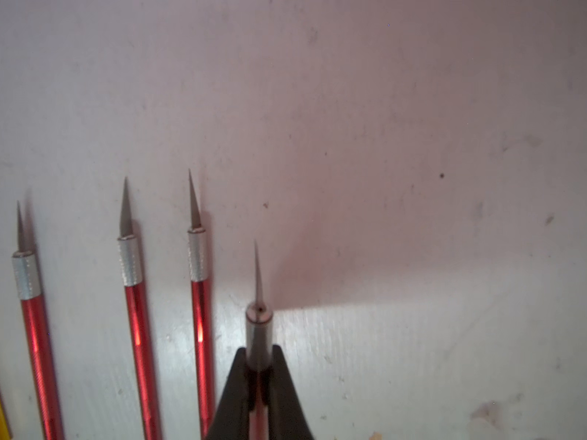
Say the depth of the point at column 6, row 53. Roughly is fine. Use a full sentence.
The photo places the point at column 6, row 53 at a depth of 9 centimetres.
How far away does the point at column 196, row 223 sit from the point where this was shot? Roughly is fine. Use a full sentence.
The camera is separated from the point at column 196, row 223 by 10 centimetres.
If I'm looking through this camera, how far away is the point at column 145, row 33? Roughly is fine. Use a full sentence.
The scene depth at the point at column 145, row 33 is 9 centimetres.
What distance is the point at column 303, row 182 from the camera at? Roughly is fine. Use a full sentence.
The range from the camera to the point at column 303, row 182 is 10 centimetres.
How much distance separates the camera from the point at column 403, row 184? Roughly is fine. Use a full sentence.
The scene depth at the point at column 403, row 184 is 10 centimetres.
